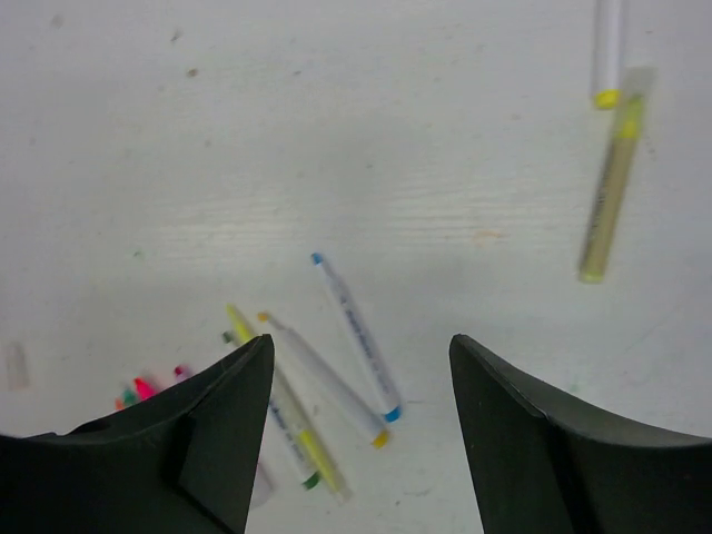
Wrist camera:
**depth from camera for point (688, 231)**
about 24.0 centimetres

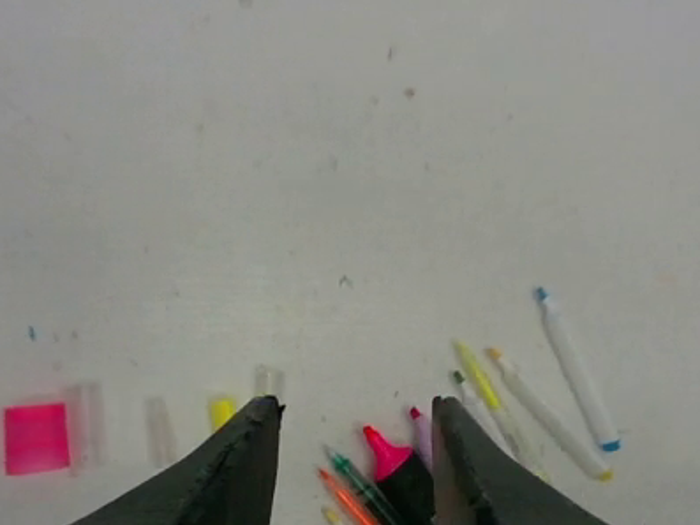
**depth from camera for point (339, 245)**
about 39.0 centimetres

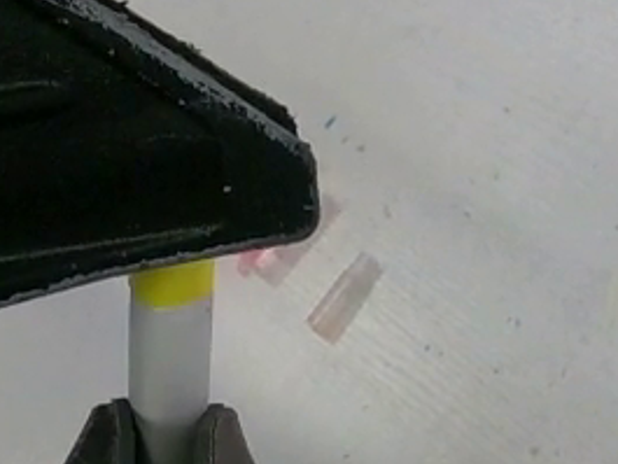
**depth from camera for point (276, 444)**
about 32.3 centimetres

